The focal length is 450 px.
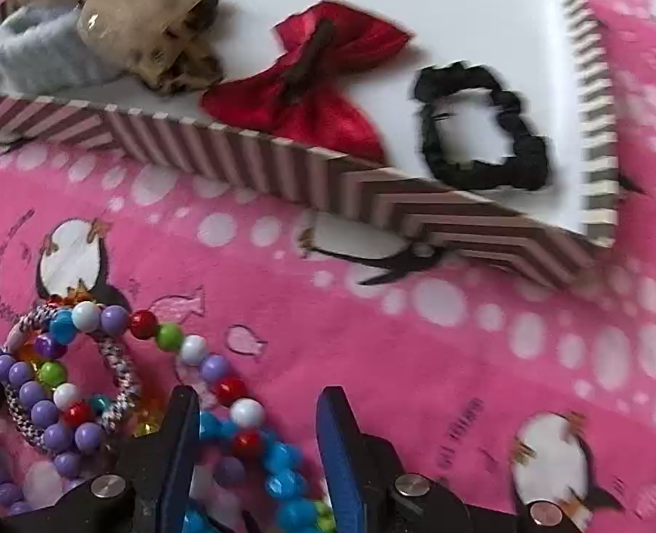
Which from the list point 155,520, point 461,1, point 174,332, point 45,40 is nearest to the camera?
point 155,520

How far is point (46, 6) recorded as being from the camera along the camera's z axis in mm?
161

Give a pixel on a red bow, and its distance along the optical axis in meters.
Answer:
(311, 76), 0.174 meters

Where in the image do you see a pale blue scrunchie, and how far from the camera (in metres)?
[48,54], 0.162 metres

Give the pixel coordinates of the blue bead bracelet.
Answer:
(289,499)

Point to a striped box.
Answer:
[245, 149]

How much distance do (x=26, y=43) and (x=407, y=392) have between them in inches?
8.60

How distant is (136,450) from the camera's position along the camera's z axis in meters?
0.08

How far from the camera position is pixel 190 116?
0.607 feet

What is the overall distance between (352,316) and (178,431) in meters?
0.07

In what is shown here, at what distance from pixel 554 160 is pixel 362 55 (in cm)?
9.7

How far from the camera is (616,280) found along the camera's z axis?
0.16 metres

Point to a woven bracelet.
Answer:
[121, 375]

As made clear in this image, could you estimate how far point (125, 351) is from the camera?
13.2 cm

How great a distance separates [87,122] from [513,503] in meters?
0.21

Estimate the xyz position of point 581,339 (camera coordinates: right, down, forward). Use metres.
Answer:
(0.096, 0.025, 0.148)

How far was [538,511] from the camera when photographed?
7.2 centimetres

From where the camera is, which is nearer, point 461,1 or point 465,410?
point 465,410

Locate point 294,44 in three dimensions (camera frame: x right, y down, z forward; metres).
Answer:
(-0.012, -0.105, 0.194)

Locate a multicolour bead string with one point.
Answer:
(187, 345)

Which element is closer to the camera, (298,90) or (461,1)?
(298,90)

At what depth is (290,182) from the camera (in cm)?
15.2

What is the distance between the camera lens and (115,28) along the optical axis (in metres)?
0.15
